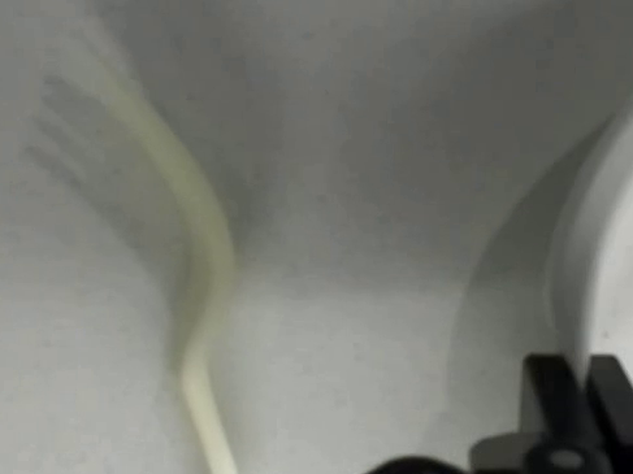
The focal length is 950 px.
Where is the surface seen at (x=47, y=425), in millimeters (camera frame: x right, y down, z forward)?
(-51, 36, 183)

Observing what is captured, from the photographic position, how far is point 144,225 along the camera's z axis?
0.600 feet

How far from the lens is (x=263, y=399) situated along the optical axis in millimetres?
186

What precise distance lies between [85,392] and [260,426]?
1.33 inches

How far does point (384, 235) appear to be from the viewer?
0.613 feet

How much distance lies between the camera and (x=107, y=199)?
182 millimetres

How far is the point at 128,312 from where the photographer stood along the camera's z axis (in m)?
0.183

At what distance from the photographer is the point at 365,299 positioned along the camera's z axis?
0.187 m

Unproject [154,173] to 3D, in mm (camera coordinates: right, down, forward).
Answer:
(-30, -12, 183)

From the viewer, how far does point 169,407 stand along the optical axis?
0.605 feet

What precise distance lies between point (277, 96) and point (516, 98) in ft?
0.153

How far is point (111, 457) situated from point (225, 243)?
4.7cm

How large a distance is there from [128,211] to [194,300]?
0.021m

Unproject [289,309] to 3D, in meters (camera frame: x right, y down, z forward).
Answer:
(-0.005, 0.014, 0.186)

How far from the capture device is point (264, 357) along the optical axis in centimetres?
18.6

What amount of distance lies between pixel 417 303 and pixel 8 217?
3.08 inches

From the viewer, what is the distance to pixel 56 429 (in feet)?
0.600

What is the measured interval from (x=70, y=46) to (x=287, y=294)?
0.060 meters
